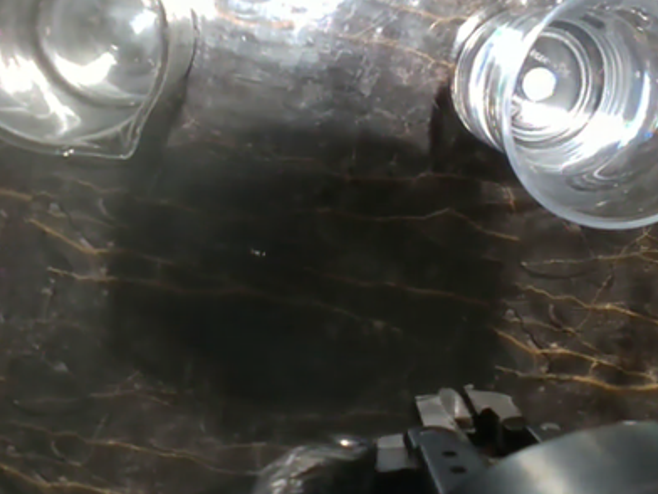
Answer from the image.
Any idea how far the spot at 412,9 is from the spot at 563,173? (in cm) 11.5
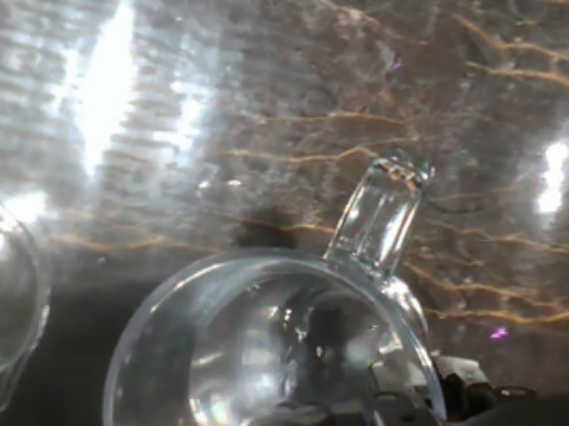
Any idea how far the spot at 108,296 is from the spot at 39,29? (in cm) 14.1
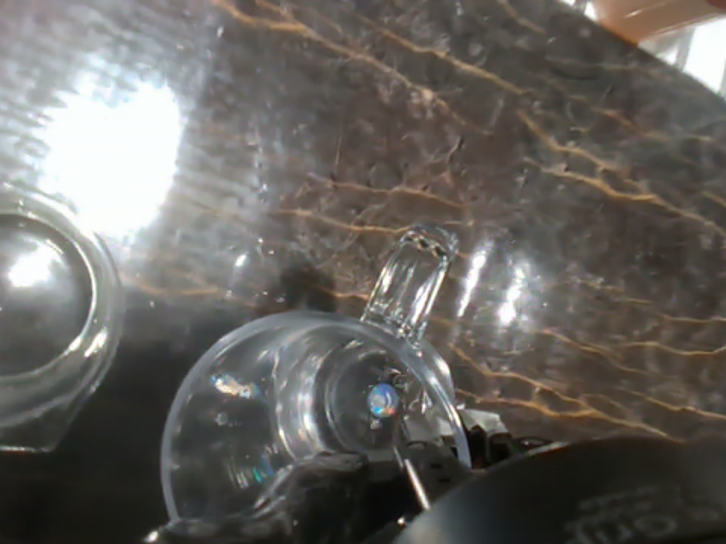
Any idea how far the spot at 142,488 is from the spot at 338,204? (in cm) 17.8
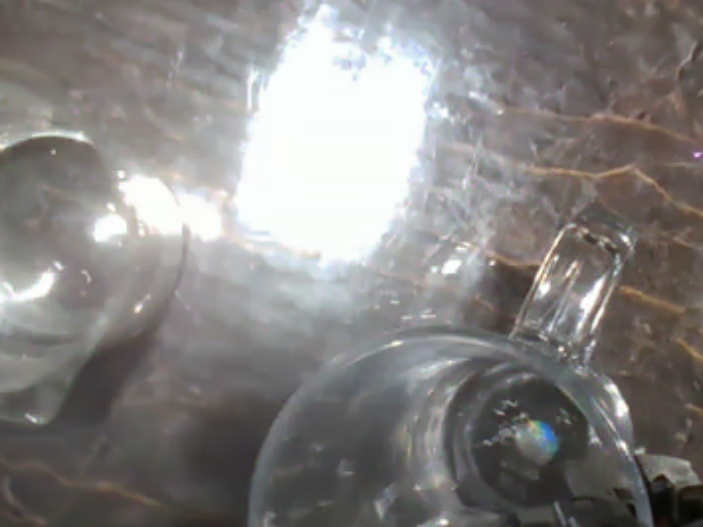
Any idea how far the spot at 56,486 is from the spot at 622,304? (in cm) 22.4
